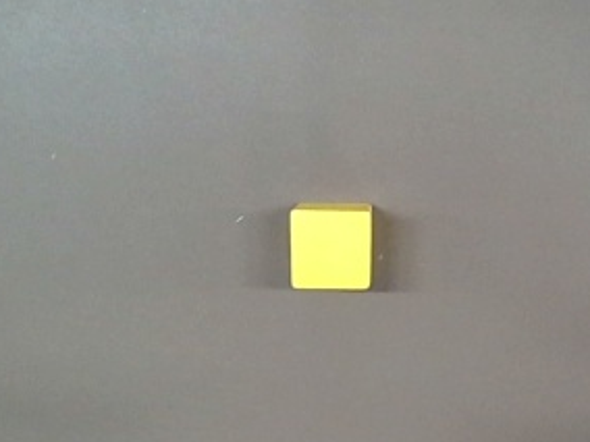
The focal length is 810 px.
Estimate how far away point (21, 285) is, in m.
0.561
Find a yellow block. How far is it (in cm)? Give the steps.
Pixel: (329, 233)
Opposite edges: (332, 204), (332, 289)
Size in pixels = 289 - 204 = 85 px
Physical size: about 5.3 cm
Distance = focal length * physical size / size in pixels = 810 * 5.3 / 85 = 50.5 cm
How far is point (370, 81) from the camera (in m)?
0.523
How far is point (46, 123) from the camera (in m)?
0.533
